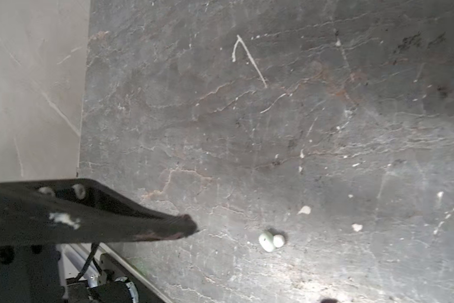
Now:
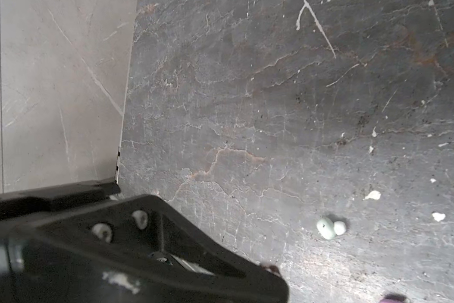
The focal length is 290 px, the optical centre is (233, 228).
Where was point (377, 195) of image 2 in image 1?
[308, 210]
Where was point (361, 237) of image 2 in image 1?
[297, 248]
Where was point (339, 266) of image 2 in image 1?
[281, 275]
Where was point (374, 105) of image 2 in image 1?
[300, 130]
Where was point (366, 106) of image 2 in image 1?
[294, 130]
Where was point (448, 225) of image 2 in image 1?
[365, 234]
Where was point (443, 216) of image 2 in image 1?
[360, 227]
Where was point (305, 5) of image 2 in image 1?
[238, 40]
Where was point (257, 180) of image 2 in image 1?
[206, 198]
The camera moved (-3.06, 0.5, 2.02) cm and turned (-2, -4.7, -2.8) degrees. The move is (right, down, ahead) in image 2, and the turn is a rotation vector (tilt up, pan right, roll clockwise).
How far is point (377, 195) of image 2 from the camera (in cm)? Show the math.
Match in image 1: (308, 210)
Lens distortion: small
With the camera's turn undone = (308, 210) rotated by (2, 4.7, 2.8) degrees = (335, 204)
Parallax in x = 335 − 377 = -42 px
Pixels from centre = 335 − 233 = 102 px
Depth = (focal length × move right − pixels from centre × move ahead) / parallax = (290 × (-3.06) − 102 × 2.02) / (-42) = (-887.4 − 206.04) / (-42) = -1093.44 / (-42) = 26.0 cm
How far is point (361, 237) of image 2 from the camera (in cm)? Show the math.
Match in image 1: (297, 248)
Lens distortion: small
With the camera's turn undone = (297, 248) rotated by (2, 4.7, 2.8) degrees = (321, 242)
Parallax in x = 321 − 361 = -40 px
Pixels from centre = 321 − 233 = 88 px
Depth = (focal length × move right − pixels from centre × move ahead) / parallax = (290 × (-3.06) − 88 × 2.02) / (-40) = (-887.4 − 177.76) / (-40) = -1065.16 / (-40) = 26.6 cm
